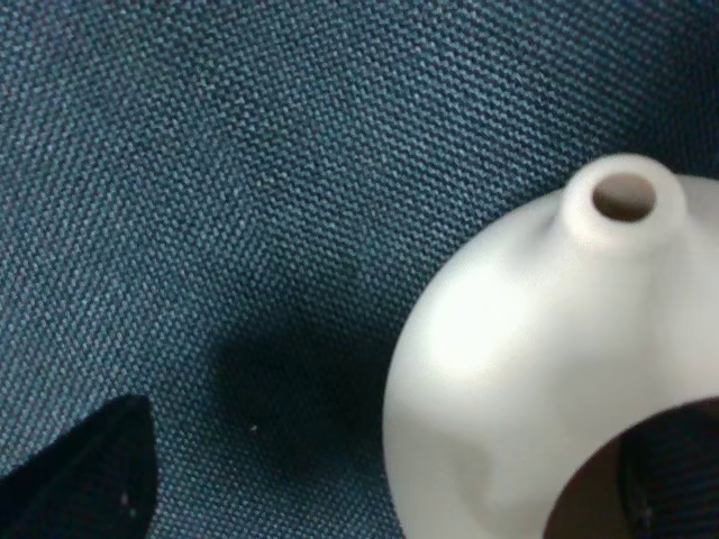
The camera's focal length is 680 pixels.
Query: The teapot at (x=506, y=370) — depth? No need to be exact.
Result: 90 millimeters.
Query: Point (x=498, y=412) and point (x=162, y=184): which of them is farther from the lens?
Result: Point (x=162, y=184).
